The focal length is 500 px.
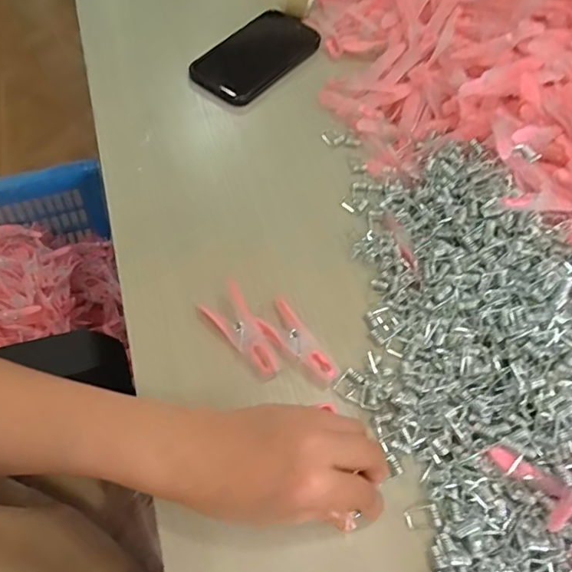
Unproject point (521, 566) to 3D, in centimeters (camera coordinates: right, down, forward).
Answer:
(14.6, 17.5, 30.9)

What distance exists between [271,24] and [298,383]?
429mm

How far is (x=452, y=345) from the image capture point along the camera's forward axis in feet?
1.25

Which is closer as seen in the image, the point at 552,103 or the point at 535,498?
the point at 535,498

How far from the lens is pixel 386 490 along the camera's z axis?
0.33 meters

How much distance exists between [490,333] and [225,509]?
0.24 metres

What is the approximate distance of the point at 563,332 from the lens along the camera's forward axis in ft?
1.23

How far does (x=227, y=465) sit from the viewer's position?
0.855 ft

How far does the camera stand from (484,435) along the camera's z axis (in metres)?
0.34

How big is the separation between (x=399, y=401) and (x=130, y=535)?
27.3 cm

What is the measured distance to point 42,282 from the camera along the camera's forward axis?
75.8 cm

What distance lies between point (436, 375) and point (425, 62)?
33.8 centimetres

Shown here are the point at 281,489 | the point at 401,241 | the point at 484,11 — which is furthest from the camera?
the point at 484,11

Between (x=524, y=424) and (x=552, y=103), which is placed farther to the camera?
(x=552, y=103)

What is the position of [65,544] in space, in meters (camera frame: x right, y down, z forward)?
(-0.159, 0.187, 0.330)

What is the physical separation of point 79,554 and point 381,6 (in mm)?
636

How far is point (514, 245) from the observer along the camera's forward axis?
16.44 inches

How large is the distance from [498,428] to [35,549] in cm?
31.8

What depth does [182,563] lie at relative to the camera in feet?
0.93

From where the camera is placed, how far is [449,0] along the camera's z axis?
1.880 ft

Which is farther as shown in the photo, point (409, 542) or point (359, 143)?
point (359, 143)

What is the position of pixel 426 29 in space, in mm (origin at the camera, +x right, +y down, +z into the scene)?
(145, -267, 567)

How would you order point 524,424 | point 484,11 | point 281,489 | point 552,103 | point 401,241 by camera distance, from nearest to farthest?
1. point 281,489
2. point 524,424
3. point 401,241
4. point 552,103
5. point 484,11
